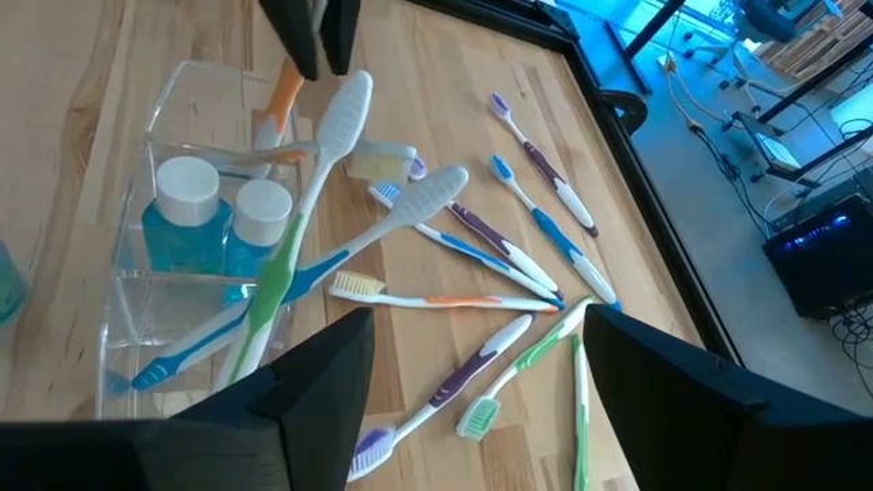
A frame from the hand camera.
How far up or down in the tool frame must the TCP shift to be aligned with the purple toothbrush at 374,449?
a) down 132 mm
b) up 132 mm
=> a)
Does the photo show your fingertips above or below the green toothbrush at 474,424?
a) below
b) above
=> b)
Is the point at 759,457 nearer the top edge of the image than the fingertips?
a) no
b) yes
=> a)
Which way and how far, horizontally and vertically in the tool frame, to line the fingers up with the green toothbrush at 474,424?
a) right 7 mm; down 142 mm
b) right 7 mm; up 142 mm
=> a)
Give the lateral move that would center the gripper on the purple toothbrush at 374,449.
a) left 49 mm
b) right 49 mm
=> a)
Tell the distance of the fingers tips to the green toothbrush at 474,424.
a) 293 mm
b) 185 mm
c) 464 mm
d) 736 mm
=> b)
